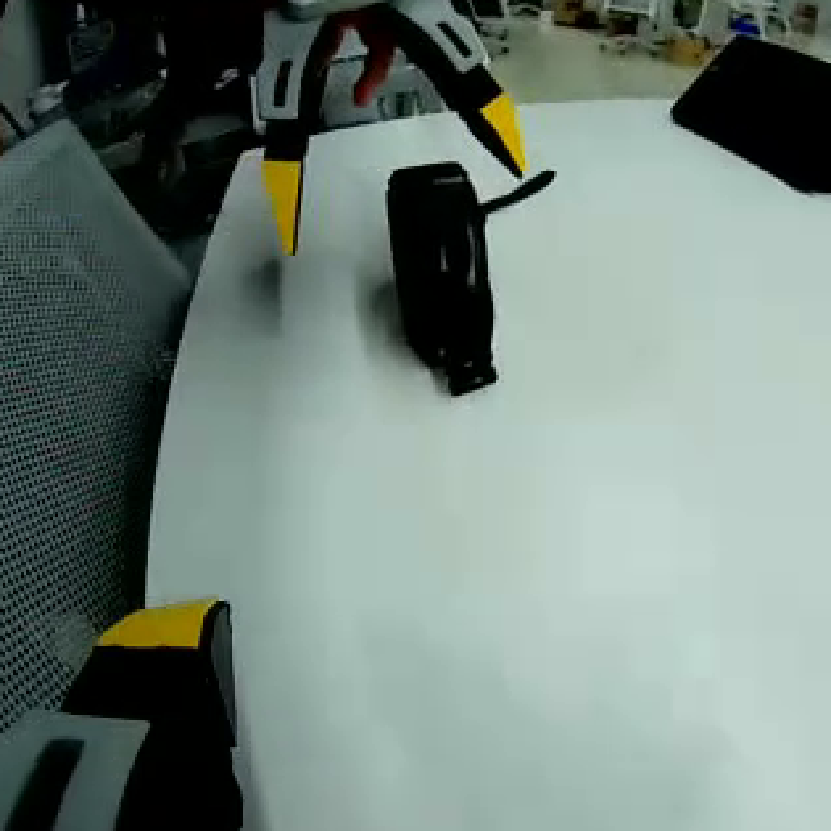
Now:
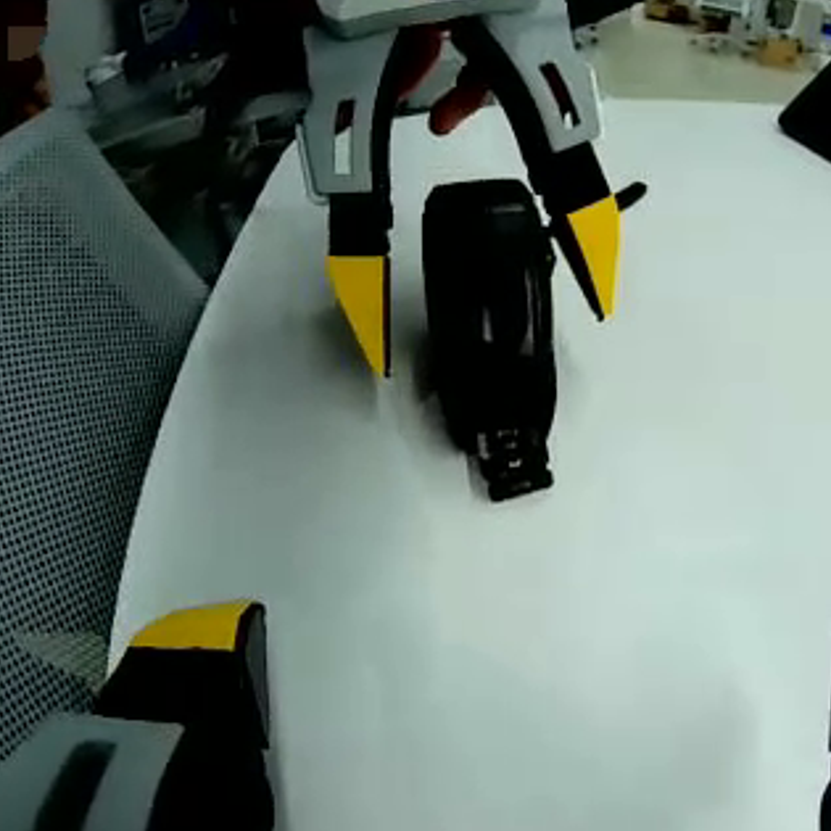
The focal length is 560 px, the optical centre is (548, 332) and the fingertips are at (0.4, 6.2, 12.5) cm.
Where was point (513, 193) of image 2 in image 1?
[454, 170]
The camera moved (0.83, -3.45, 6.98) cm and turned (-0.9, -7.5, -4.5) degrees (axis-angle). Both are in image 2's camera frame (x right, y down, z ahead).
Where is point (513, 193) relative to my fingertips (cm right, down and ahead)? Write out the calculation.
In image 1: (454, 170)
Lens distortion: too large to triangulate
Depth by eye ≈ 19.9 cm
Right of the camera = (x − centre x) × depth ÷ focal length = (513 − 548) × 19.9 ÷ 560 = -1.2 cm
Down from the camera = (y − centre y) × depth ÷ focal length = (193 − 332) × 19.9 ÷ 560 = -4.9 cm
Offset = (right, down, depth) − fingertips = (-1.2, -4.9, 19.9) − (0.4, 6.2, 12.5) = (-1.6, -11.1, 7.4) cm
Would closing now pinch that exact spot? no
